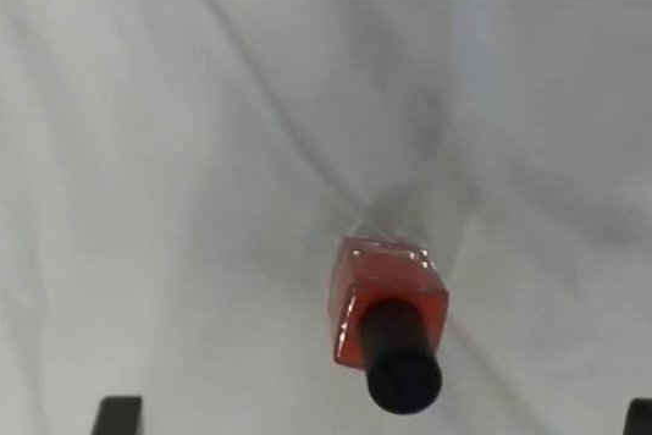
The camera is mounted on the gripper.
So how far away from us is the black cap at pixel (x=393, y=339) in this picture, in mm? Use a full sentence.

In this image, the depth of the black cap at pixel (x=393, y=339) is roughly 213 mm.

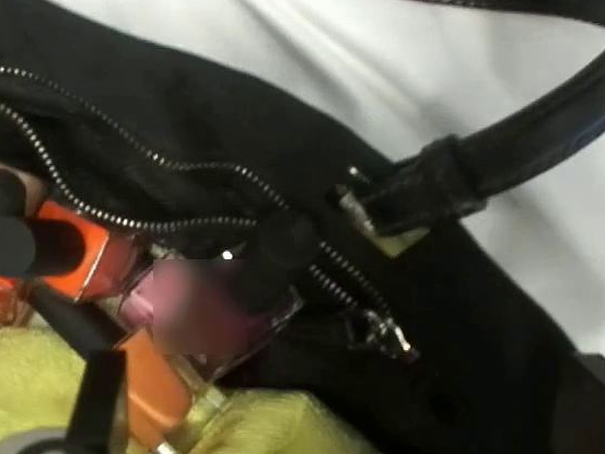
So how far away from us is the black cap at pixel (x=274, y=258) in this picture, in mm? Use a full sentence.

In this image, the depth of the black cap at pixel (x=274, y=258) is roughly 219 mm.

